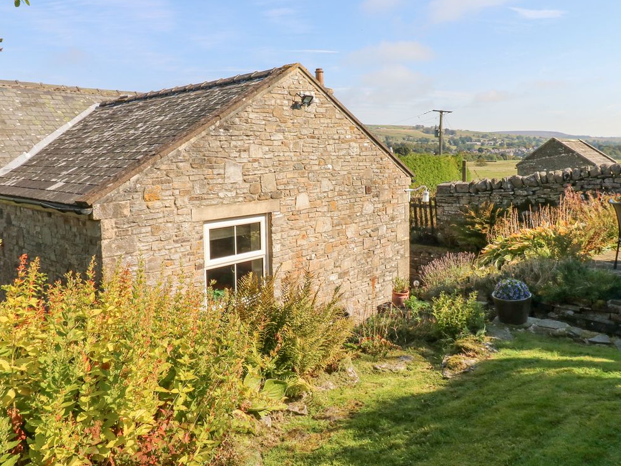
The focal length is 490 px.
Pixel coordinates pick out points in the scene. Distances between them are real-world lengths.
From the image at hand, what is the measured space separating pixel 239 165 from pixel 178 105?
2.28 meters

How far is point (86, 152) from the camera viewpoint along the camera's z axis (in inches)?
357

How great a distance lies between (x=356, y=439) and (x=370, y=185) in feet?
22.0

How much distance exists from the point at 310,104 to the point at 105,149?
12.3 ft

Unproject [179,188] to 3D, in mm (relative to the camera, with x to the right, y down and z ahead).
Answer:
(-1994, -698, 7543)

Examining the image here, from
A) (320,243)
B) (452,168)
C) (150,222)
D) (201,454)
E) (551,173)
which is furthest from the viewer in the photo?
(452,168)

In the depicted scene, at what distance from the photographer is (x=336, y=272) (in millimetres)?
10104

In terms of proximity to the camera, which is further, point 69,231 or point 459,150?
point 459,150

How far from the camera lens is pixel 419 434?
4.82 metres

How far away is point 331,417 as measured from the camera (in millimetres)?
5430

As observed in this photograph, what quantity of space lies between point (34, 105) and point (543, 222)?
500 inches

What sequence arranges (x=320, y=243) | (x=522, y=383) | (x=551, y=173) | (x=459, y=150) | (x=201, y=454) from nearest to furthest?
(x=201, y=454) → (x=522, y=383) → (x=320, y=243) → (x=551, y=173) → (x=459, y=150)

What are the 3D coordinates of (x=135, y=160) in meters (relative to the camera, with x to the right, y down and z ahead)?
(-2.60, -1.10, 7.35)

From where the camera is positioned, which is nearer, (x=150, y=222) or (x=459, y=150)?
(x=150, y=222)

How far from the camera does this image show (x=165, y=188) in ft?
24.2

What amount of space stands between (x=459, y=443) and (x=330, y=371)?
259 centimetres

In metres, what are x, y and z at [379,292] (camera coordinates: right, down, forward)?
(1.61, 1.35, 11.24)

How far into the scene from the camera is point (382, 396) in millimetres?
5867

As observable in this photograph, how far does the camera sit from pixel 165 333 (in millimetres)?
4017

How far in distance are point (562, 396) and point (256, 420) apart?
3230mm

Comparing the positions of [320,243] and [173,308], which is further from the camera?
[320,243]

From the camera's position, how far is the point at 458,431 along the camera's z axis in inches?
186

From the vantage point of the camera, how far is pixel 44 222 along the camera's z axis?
805cm
